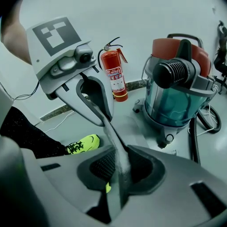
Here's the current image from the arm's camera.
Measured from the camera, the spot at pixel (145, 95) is 574 millimetres away.
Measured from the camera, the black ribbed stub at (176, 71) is 71 millimetres away.
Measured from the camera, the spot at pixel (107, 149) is 92 millimetres away.
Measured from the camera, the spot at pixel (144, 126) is 410 millimetres away.
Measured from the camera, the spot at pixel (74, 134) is 541 millimetres away.
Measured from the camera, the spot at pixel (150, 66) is 185 millimetres away.
